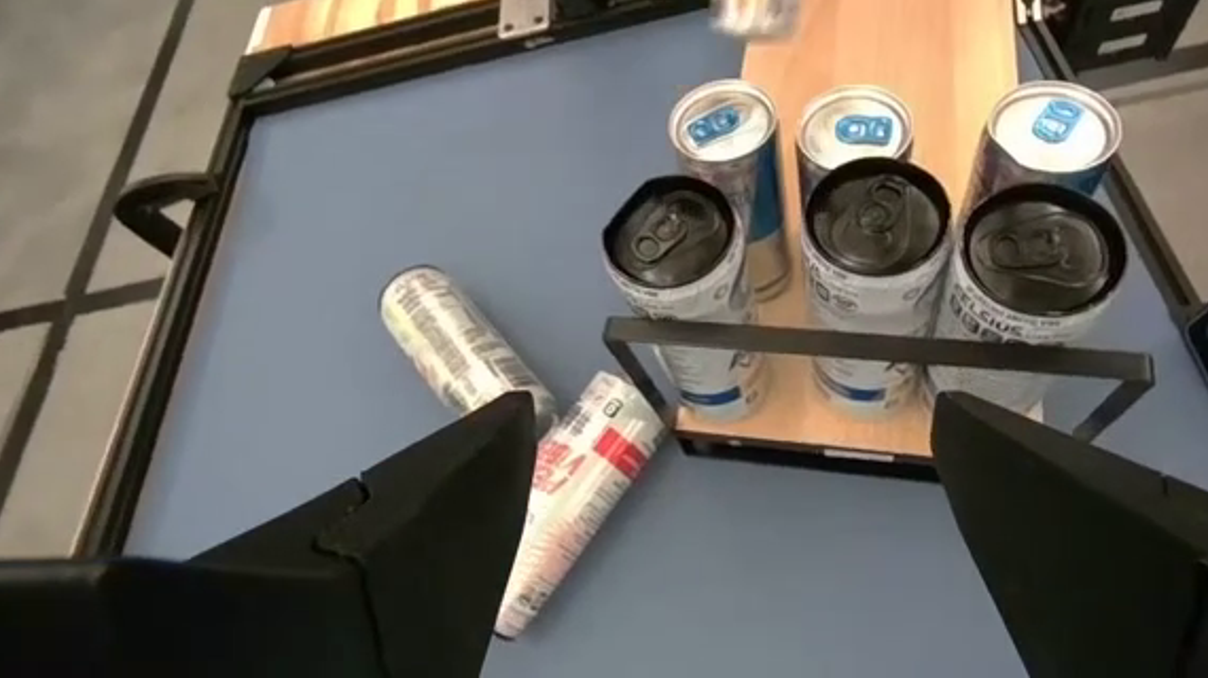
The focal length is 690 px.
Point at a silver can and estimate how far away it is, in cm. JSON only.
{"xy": [460, 352], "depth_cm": 44.9}
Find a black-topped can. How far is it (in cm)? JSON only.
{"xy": [1039, 263], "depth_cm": 24.6}
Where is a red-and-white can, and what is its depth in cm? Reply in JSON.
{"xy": [596, 448], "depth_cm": 39.9}
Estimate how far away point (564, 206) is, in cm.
56.9
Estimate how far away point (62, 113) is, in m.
2.335
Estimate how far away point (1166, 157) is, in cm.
142.4
